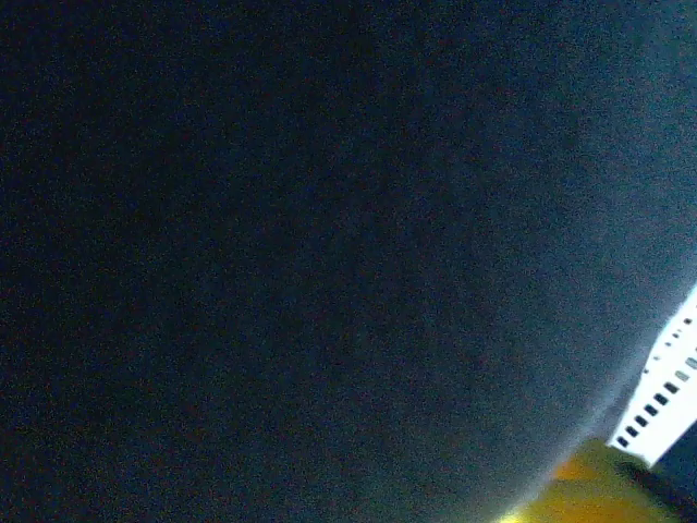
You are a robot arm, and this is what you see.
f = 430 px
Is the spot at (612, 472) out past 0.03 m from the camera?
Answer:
yes
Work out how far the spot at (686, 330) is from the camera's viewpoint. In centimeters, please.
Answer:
around 26.2 cm
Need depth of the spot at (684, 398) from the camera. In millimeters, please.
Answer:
around 258 mm
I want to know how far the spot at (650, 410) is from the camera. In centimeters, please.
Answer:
around 27.3 cm
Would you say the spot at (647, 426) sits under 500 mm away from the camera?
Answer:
yes
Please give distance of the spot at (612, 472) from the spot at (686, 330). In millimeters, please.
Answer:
around 265 mm
